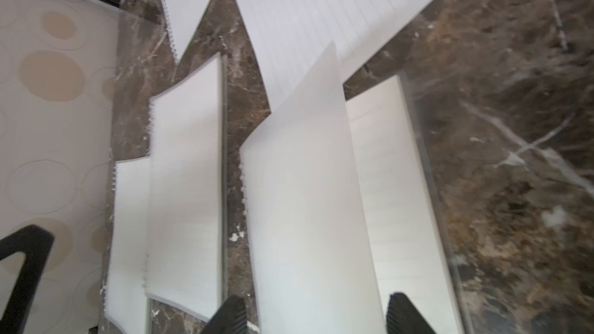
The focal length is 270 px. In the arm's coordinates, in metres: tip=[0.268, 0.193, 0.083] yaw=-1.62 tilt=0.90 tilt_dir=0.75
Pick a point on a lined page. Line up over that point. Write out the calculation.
Lined page: pixel (407, 251)
Where the gripper would land: (407, 265)
Error right in the picture ~ 0.001 m
Error up in the picture ~ 0.007 m
Picture right, in the arm's axes = (cos(yaw), sin(yaw)) = (cos(-1.62), sin(-1.62)) = (-0.049, -0.999)
Picture up, in the arm's axes = (-sin(yaw), cos(yaw)) = (0.999, -0.049)
Move = error right * picture right + error up * picture up = 0.001 * (-0.049, -0.999) + 0.007 * (0.999, -0.049) = (0.007, -0.001) m
Target = tip + move = (0.268, 0.193) + (0.007, -0.001) = (0.275, 0.192) m
Distance to move = sqrt(0.007**2 + (-0.001)**2) = 0.007 m
Lined up before the move (within 0.02 m)? 0.007 < 0.02, so yes
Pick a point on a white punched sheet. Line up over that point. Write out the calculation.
White punched sheet: pixel (184, 273)
Where the gripper would land: (407, 265)
Error right in the picture ~ -0.257 m
Error up in the picture ~ -0.051 m
Picture right, in the arm's axes = (cos(yaw), sin(yaw)) = (cos(-1.62), sin(-1.62)) = (-0.049, -0.999)
Picture up, in the arm's axes = (-sin(yaw), cos(yaw)) = (0.999, -0.049)
Move = error right * picture right + error up * picture up = -0.257 * (-0.049, -0.999) + (-0.051) * (0.999, -0.049) = (-0.038, 0.259) m
Target = tip + move = (0.268, 0.193) + (-0.038, 0.259) = (0.230, 0.452) m
Distance to move = sqrt((-0.038)**2 + 0.259**2) = 0.262 m
Lined up before the move (within 0.02 m)? 0.262 >= 0.02, so no
